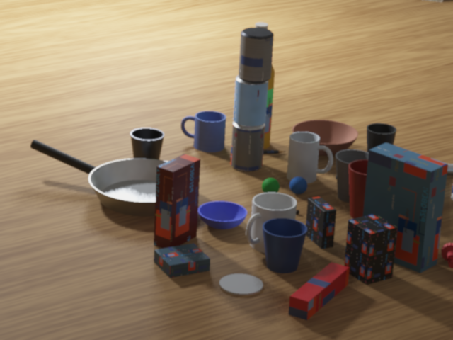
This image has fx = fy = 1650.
I want to know how far the cup at pixel (283, 244) is from the camera. (Unit: feet) A rough figure will do. Answer in a sentence.
From where the picture was taken, the cup at pixel (283, 244) is about 11 ft away.

At what distance from the camera does the spot at pixel (340, 260) appear? (Unit: feet) A rough figure will do. Answer in a sentence.
The spot at pixel (340, 260) has a depth from the camera of 11 ft.

So how far away from us is the box at pixel (318, 291) in this picture? (Unit: feet) A rough figure will do. Answer in a sentence.
Measured from the camera, the box at pixel (318, 291) is 10 ft away.

How far does the camera sit from the spot at pixel (261, 89)? (Unit: feet) A rough figure will do. Answer in a sentence.
Seen from the camera, the spot at pixel (261, 89) lies at a depth of 12 ft.

